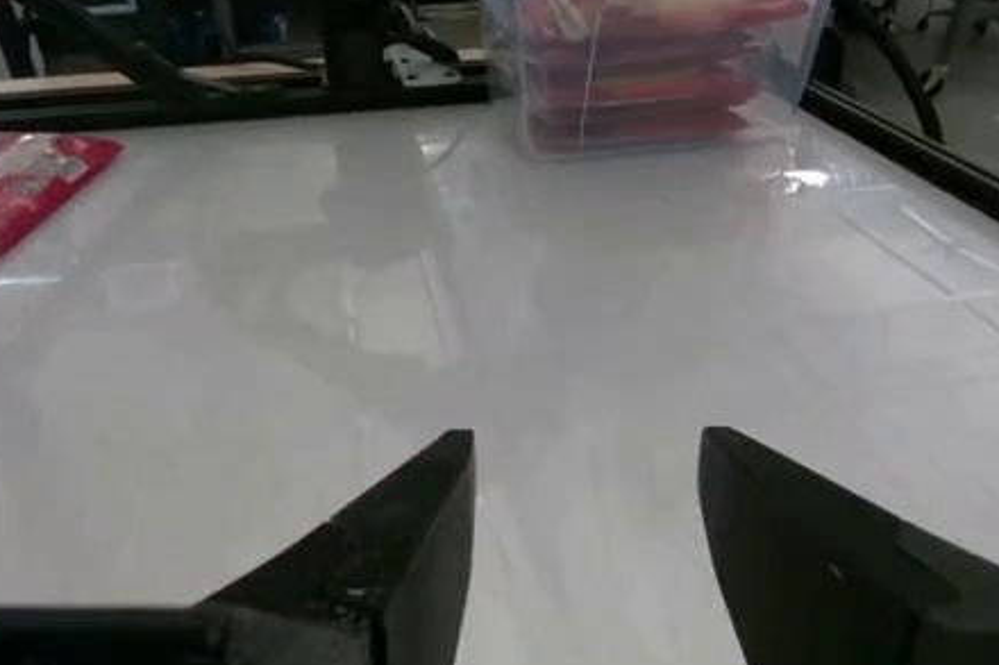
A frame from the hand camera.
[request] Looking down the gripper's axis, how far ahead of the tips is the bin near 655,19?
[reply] approximately 40.5cm
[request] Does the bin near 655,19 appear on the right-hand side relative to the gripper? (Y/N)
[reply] Y
